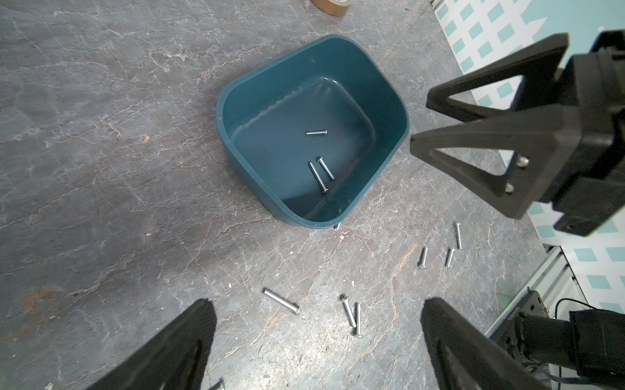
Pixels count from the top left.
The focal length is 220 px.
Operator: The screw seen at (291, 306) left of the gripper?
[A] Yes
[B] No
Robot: A
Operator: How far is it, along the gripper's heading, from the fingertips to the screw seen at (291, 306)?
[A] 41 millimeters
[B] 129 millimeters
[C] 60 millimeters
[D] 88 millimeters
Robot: D
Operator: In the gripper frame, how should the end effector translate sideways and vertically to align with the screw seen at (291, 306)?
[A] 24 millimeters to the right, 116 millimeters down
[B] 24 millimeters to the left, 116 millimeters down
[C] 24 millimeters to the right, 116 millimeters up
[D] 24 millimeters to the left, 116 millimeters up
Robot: B
